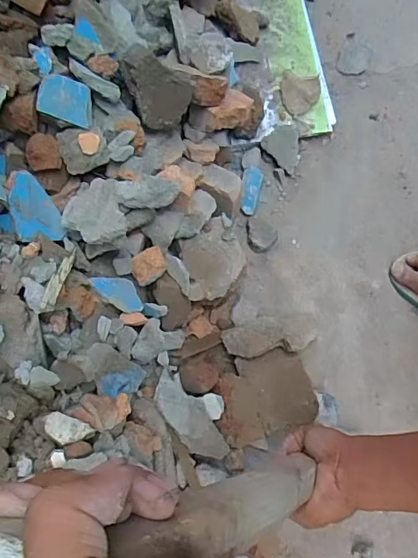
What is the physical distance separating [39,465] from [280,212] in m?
0.610

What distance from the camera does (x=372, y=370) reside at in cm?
84.6

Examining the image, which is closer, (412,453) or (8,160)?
(412,453)

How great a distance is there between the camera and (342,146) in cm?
96.2

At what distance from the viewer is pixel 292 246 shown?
906 mm

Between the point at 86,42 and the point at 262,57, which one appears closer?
the point at 86,42

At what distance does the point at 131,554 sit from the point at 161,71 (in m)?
0.655

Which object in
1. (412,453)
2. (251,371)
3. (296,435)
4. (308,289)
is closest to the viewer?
(412,453)

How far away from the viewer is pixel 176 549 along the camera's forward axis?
0.174 m

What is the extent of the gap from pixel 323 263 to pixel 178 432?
16.35 inches

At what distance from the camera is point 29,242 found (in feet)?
2.118

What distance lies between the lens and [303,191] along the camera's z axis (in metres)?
0.938

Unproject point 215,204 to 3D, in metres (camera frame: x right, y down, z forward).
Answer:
(0.012, -0.132, 0.835)

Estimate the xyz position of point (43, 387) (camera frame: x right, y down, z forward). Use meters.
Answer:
(-0.209, 0.138, 0.595)

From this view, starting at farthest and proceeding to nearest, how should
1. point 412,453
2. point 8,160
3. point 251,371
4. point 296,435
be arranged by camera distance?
point 251,371
point 8,160
point 296,435
point 412,453

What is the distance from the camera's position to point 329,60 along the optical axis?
0.997 metres

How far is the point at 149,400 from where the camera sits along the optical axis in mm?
738

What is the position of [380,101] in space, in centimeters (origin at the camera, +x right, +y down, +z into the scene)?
(35.9, -37.2, 98.8)

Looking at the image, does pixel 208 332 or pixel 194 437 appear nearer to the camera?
pixel 194 437

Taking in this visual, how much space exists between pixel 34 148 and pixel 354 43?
2.385 feet

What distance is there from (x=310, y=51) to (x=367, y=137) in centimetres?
21.3

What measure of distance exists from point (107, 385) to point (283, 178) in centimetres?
53.5

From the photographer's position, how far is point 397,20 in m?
1.002
